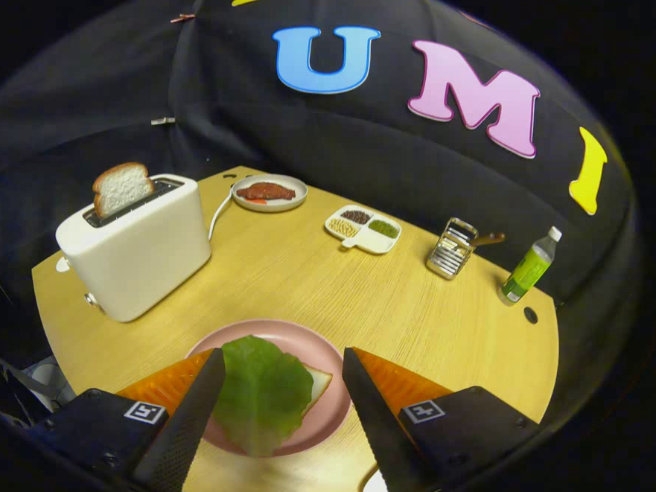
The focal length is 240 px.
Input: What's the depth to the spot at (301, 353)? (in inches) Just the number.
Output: 10.6
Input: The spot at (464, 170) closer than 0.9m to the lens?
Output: Yep
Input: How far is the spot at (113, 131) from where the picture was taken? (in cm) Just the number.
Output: 52.5
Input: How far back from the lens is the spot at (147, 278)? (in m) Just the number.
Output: 0.260
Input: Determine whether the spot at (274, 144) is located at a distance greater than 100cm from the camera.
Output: Nope
